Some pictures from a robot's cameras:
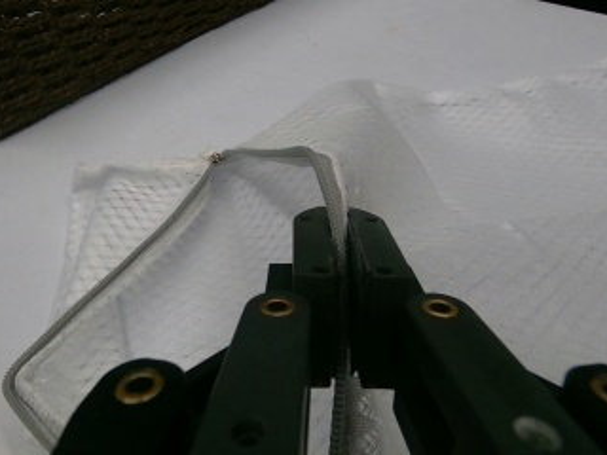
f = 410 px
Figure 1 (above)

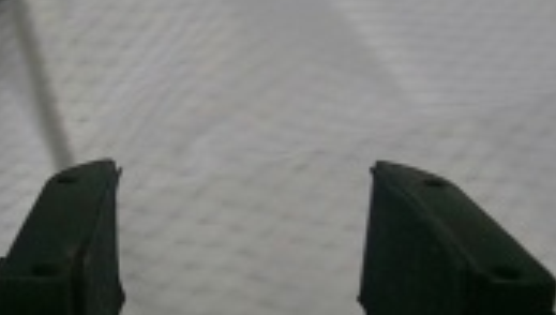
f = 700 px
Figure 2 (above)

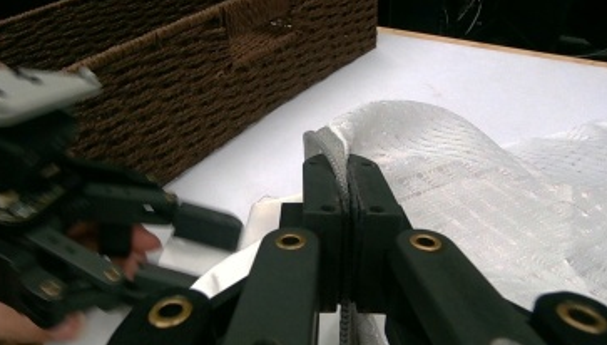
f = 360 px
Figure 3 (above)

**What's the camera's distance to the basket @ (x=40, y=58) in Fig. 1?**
~267 mm

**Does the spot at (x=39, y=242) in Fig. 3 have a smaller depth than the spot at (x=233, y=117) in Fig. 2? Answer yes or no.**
Yes

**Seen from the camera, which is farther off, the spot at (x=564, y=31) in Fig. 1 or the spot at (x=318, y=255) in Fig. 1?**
The spot at (x=564, y=31) in Fig. 1

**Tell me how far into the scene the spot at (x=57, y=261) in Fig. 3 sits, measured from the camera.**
~158 mm

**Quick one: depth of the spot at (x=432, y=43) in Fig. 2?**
~226 mm

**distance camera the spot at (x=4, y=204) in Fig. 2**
~184 mm

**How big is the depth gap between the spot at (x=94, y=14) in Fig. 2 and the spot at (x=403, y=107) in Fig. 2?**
~31 mm

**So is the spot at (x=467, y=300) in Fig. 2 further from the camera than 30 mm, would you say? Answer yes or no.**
Yes

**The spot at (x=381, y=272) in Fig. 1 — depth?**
~80 mm

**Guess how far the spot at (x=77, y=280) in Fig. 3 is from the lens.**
~155 mm

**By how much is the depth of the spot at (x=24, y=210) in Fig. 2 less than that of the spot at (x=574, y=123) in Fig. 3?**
118 mm

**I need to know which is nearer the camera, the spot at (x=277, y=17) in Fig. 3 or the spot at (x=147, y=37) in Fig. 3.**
The spot at (x=147, y=37) in Fig. 3

